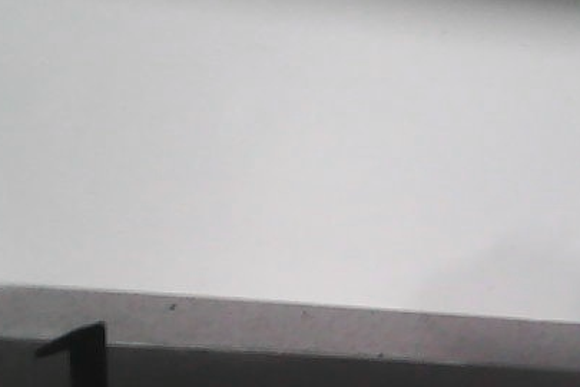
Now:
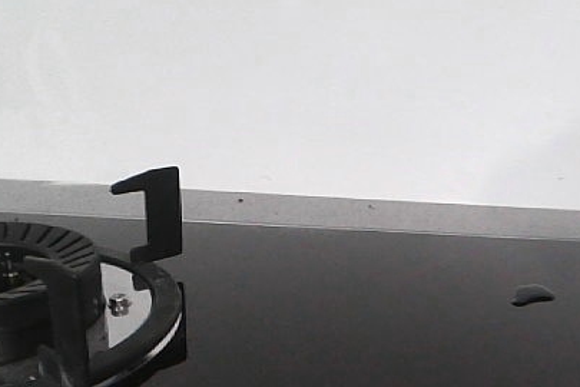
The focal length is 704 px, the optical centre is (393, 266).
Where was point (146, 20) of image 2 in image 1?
[81, 132]
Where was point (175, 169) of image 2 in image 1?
[100, 327]
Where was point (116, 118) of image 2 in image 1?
[47, 223]
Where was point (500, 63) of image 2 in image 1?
[433, 183]
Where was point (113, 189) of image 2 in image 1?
[39, 350]
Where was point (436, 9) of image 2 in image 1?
[372, 132]
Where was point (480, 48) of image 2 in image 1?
[414, 168]
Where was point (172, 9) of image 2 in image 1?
[108, 122]
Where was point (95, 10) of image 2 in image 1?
[27, 121]
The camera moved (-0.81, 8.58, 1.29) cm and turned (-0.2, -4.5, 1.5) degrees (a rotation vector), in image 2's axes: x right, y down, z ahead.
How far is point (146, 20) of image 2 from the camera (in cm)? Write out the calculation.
Match in image 1: (81, 132)
Lens distortion: small
Without the rotation = (81, 132) rotated by (0.2, 4.5, -1.5) degrees = (142, 141)
Shift in y = 141 - 20 = 121 px
Pixels from centre = 141 - 266 = -125 px
Depth = (focal length * move down - pixels from centre * move ahead) / shift = (704 * 8.58 - (-125) * 1.29) / 121 = (6040.32 - (-161.25)) / 121 = 6201.57 / 121 = 51.3 cm
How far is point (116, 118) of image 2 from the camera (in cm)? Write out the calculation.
Match in image 1: (47, 223)
Lens distortion: small
Without the rotation = (47, 223) rotated by (0.2, 4.5, -1.5) degrees = (112, 230)
Shift in y = 230 - 118 = 112 px
Pixels from centre = 230 - 266 = -36 px
Depth = (focal length * move down - pixels from centre * move ahead) / shift = (704 * 8.58 - (-36) * 1.29) / 112 = (6040.32 - (-46.44)) / 112 = 6086.76 / 112 = 54.3 cm
